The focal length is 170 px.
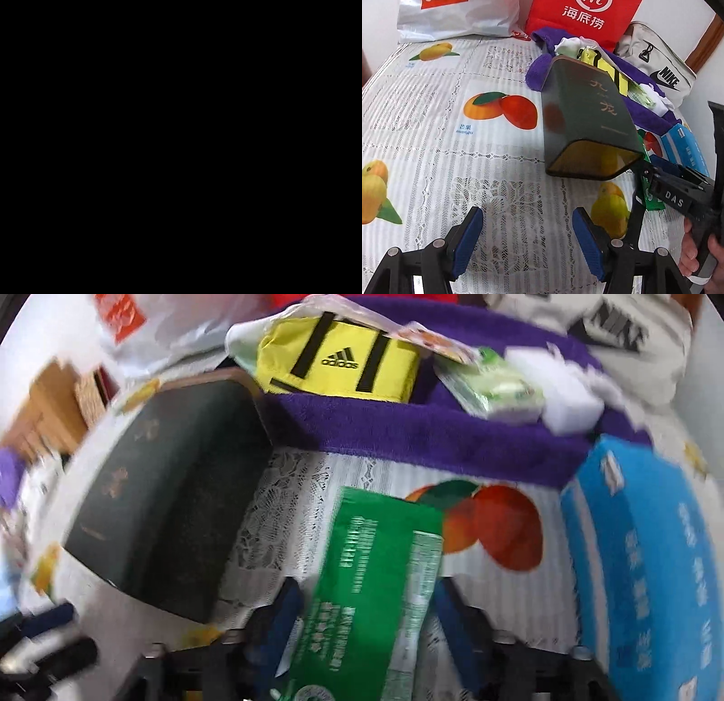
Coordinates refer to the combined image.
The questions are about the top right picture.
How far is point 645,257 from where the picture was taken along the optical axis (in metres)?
0.062

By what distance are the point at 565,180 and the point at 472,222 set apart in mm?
97

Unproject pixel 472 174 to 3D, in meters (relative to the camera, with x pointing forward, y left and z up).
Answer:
(0.132, 0.060, -0.022)

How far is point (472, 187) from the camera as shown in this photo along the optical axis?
0.126 m

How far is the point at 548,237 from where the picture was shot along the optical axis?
4.87 inches

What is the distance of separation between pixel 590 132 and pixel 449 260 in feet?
0.377

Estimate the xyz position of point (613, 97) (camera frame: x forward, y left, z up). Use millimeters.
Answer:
(154, -71, 51)

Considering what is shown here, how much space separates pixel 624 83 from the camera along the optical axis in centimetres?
26.5

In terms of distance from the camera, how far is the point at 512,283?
9.4 cm

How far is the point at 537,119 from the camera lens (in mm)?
190

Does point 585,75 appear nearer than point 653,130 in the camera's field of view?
Yes

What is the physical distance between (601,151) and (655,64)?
44.6 centimetres

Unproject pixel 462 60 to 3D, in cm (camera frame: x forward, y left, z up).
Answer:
(21.2, 11.8, 13.7)

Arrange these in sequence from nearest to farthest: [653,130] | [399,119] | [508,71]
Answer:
[399,119] < [508,71] < [653,130]

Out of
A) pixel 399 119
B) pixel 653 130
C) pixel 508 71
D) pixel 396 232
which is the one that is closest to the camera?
pixel 396 232

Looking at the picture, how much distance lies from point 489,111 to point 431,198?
0.107 m

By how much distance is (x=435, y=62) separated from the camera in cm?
19.5

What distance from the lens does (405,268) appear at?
4.4 cm

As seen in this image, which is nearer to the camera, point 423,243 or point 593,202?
point 423,243

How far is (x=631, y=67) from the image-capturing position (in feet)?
1.224

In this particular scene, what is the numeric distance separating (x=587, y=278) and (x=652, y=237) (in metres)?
0.110

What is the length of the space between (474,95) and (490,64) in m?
0.075

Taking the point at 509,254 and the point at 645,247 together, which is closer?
the point at 509,254
